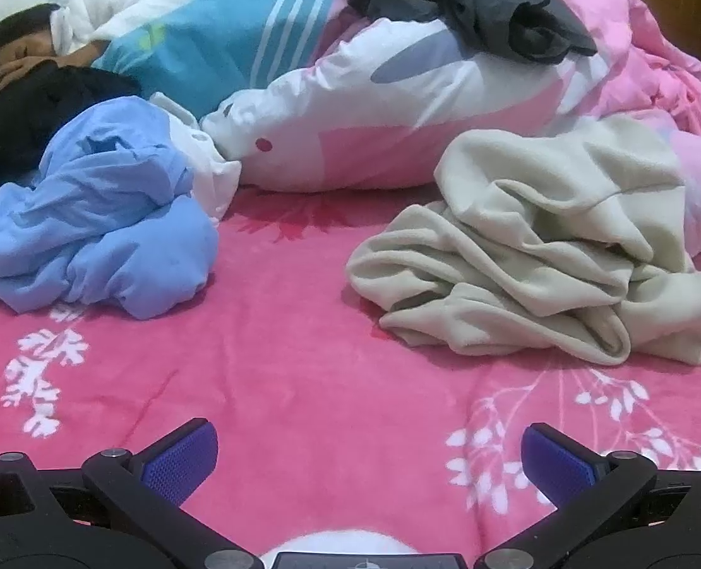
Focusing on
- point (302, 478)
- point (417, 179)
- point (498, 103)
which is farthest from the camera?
point (417, 179)

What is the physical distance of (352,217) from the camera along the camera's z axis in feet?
1.833

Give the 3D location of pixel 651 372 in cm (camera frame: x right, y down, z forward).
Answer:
(24.3, 6.8, 32.4)

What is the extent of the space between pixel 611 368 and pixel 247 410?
276 mm

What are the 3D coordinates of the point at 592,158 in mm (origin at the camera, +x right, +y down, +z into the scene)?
(193, -105, 338)

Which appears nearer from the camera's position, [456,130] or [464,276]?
[464,276]

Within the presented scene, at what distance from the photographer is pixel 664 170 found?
1.148 feet

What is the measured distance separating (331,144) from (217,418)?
33.0cm

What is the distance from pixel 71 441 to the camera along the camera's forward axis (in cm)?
25.0

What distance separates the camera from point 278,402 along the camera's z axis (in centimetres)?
29.8

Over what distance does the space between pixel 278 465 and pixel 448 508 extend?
9.7 cm

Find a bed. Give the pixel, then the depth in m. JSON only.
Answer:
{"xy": [304, 379], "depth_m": 0.319}

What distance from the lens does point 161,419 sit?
0.275 metres

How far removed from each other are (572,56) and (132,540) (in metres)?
0.620

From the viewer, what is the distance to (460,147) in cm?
40.1

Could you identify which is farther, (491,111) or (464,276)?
(491,111)

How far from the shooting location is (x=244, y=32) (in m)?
0.555

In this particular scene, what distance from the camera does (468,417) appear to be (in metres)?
0.289
